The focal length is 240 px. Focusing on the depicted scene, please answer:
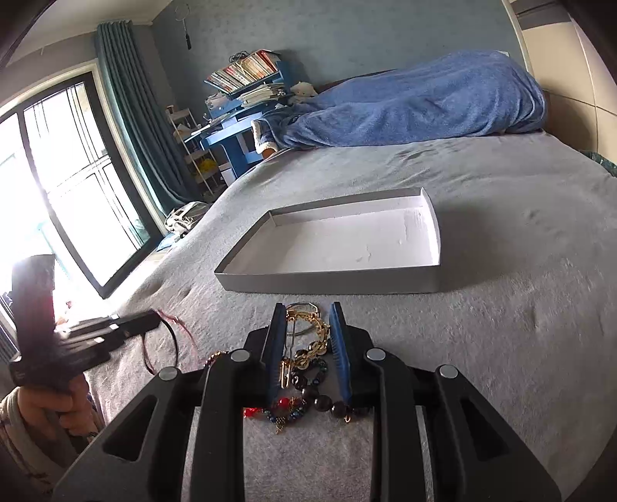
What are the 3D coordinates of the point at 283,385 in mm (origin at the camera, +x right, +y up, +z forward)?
(-20, -118, 188)

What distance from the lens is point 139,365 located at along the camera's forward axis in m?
0.26

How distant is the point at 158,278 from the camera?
1.470 feet

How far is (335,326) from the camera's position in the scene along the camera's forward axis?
103 millimetres

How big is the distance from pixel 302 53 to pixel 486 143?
1.54m

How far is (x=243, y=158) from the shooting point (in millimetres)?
2003

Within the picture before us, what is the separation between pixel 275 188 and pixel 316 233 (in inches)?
14.58

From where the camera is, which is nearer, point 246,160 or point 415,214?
point 415,214

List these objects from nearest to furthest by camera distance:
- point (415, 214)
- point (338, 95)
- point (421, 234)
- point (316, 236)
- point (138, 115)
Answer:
point (421, 234) → point (415, 214) → point (316, 236) → point (338, 95) → point (138, 115)

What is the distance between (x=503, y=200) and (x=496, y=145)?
436 mm

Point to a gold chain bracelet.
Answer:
(312,340)

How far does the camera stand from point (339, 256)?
1.067 feet

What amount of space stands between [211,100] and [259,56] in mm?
575

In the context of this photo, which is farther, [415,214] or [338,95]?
[338,95]

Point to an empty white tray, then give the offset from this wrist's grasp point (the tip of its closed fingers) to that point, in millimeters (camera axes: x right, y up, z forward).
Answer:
(327, 278), offset (22, 10, 122)

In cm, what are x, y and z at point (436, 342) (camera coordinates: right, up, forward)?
(11.5, -7.8, 17.5)

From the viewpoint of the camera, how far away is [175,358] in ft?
0.84

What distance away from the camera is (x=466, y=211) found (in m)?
0.31

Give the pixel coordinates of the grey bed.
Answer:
(501, 309)

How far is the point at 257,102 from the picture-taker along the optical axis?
3.935 ft
